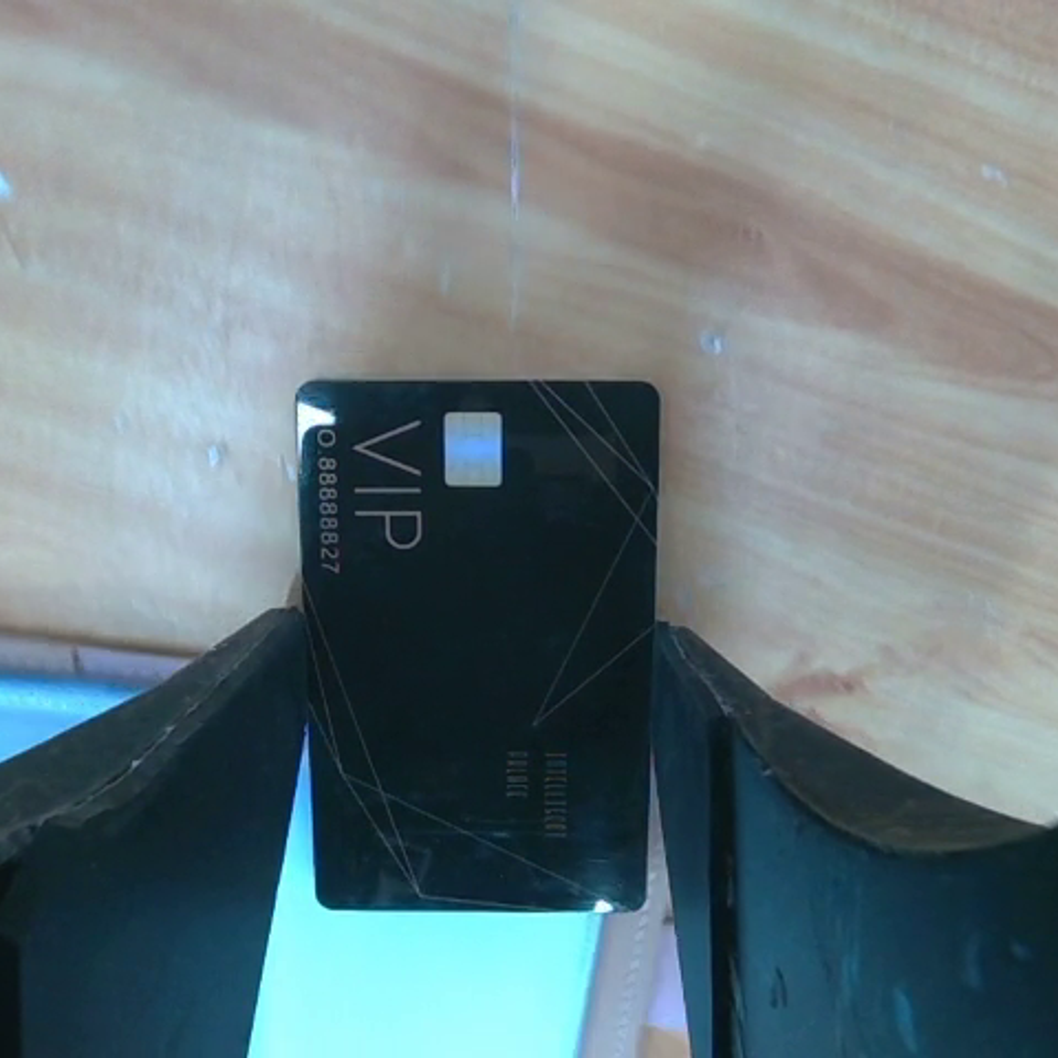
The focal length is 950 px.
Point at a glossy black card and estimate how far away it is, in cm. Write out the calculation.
Location: (474, 483)
Endpoints: (478, 382), (478, 907)
Apparent size = 907 − 382 = 525 px
True size ≈ 8.2 cm
Distance = focal length × true size / apparent size = 950 × 8.2 / 525 = 14.8 cm
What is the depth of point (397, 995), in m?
0.165
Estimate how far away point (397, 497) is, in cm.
13.8
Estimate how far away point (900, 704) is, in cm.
15.6
